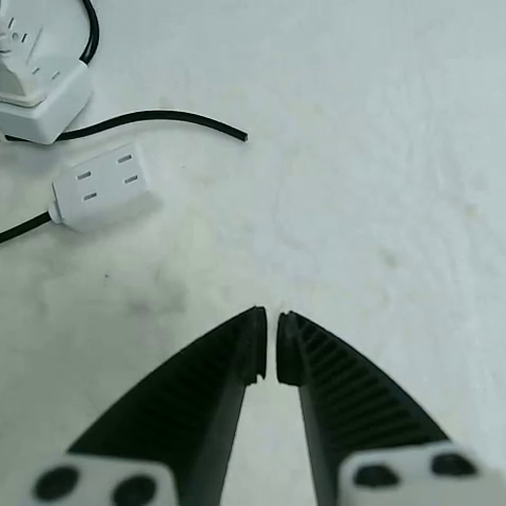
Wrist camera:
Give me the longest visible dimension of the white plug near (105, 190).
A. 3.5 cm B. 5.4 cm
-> B.
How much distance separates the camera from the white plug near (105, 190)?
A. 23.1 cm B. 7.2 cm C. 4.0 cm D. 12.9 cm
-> A.
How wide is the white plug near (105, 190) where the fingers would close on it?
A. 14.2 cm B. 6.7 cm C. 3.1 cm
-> C.
